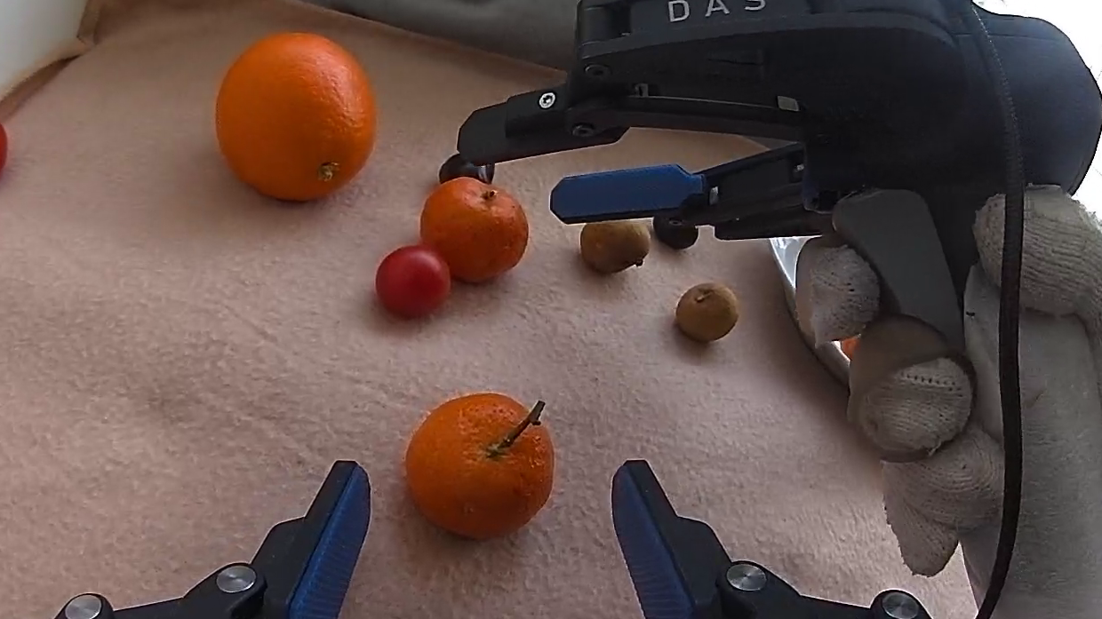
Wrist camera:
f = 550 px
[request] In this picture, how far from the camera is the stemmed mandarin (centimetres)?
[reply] 12.1 cm
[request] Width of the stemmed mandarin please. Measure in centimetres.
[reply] 3.6 cm
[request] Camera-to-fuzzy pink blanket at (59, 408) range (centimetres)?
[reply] 11.4 cm
